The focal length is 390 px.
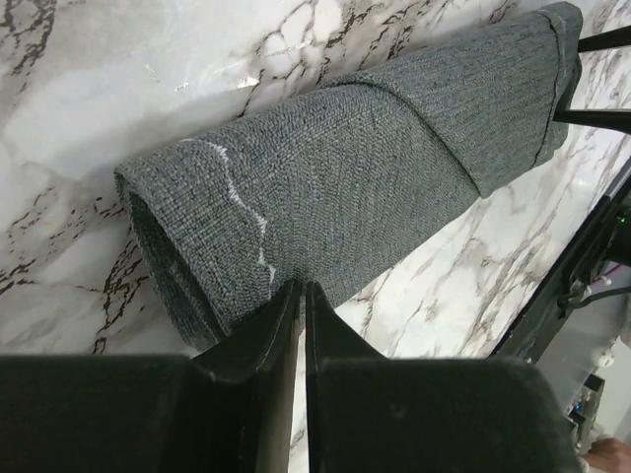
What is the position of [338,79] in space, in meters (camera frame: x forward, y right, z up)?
(0.133, 0.007, 0.056)

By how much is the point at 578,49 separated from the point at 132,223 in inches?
9.10

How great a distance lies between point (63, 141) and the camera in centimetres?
9.4

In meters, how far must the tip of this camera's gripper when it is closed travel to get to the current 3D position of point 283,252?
0.030

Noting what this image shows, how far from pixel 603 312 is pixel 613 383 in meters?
0.355

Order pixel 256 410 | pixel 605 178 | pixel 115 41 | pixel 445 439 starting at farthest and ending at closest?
pixel 605 178 → pixel 115 41 → pixel 256 410 → pixel 445 439

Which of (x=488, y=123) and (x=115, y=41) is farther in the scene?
(x=488, y=123)

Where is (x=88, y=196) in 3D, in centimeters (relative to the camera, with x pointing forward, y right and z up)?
(10.1, -6.1, 1.2)

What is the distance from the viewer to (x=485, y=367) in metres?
0.033

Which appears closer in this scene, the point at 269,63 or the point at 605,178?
the point at 269,63

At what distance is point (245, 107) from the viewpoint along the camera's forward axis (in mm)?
120

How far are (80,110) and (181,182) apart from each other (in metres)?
0.029

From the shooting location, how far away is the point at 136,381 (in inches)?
1.26

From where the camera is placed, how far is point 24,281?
99mm

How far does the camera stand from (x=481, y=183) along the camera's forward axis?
0.181 meters

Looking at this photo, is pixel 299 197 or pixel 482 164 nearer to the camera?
pixel 299 197

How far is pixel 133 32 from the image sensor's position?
0.095 metres

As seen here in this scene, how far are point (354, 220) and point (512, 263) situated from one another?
22.4 centimetres

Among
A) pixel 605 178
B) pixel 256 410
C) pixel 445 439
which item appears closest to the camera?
pixel 445 439

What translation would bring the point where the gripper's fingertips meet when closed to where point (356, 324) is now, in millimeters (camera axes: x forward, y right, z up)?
(51, 26, -25)

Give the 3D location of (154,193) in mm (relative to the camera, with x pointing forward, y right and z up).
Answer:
(96, -41, 12)

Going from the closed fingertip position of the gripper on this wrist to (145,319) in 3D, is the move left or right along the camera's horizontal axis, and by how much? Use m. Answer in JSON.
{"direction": "left", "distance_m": 0.049}

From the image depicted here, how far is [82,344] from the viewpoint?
4.48 inches

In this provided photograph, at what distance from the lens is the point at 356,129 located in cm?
12.8

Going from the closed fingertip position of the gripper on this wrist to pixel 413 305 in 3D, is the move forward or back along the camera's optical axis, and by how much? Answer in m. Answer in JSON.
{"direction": "forward", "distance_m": 0.083}

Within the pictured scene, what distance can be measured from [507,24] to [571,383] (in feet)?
2.377

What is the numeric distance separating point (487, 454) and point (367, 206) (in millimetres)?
116
